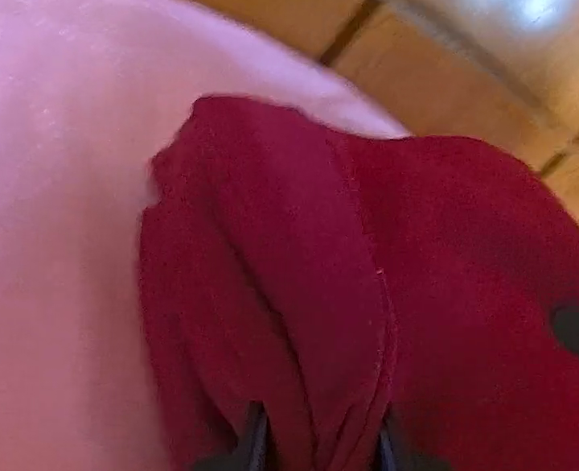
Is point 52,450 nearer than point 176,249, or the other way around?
point 52,450

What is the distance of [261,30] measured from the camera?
486mm

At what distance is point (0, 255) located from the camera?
0.518ft

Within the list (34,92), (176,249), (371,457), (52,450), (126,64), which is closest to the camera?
(371,457)

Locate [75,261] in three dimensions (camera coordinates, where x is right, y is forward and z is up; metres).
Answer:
(-0.082, 0.177, -0.008)

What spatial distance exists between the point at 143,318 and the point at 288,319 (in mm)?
69

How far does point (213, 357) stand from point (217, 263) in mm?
30

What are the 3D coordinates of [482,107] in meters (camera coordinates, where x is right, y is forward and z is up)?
(0.244, 0.590, 0.170)

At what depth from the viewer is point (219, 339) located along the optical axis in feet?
0.43

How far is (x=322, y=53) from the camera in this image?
20.26 inches

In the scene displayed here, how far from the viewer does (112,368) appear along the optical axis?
6.10 inches

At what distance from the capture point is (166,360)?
149 mm

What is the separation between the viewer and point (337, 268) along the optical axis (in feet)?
0.43

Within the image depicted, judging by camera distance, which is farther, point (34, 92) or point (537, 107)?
point (537, 107)

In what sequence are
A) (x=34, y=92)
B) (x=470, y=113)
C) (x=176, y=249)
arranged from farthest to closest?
(x=470, y=113) → (x=34, y=92) → (x=176, y=249)

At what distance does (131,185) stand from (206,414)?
13.1 cm

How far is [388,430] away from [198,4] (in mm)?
462

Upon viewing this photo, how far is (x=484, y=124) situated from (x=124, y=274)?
0.55 meters

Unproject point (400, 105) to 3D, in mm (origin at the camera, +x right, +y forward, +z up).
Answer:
(130, 574, 158)

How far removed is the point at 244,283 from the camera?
0.457ft

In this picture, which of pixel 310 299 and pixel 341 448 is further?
pixel 310 299

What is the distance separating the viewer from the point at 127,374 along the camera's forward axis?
0.514 ft
